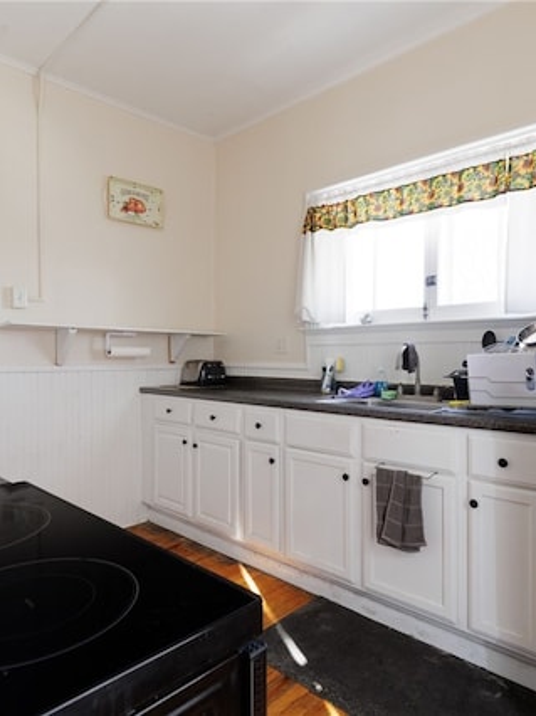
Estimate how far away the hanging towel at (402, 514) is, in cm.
183.8
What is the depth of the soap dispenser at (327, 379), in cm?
276.4
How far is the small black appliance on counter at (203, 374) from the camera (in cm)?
333.0
